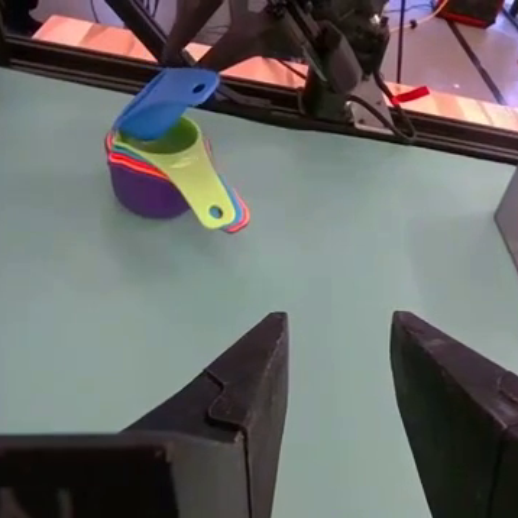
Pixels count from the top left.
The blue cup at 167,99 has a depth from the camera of 32 cm.
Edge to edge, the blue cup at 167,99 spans 3 cm.
